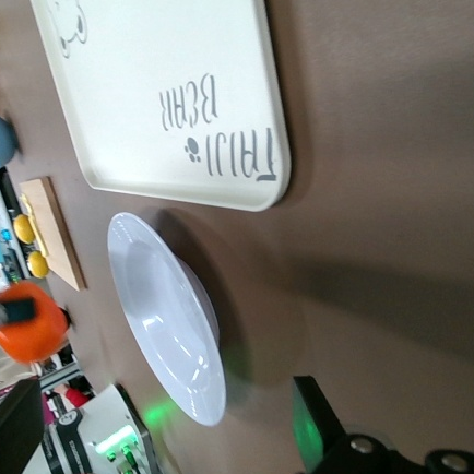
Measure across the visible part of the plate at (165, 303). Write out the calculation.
Physical size ~ 20.3 cm
Edges: (119, 213), (221, 417)
Size in pixels = sqrt((221 - 119)**2 + (417 - 213)**2) = 228 px
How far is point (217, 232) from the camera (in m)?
0.33
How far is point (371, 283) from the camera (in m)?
0.21
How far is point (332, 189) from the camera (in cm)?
21.6
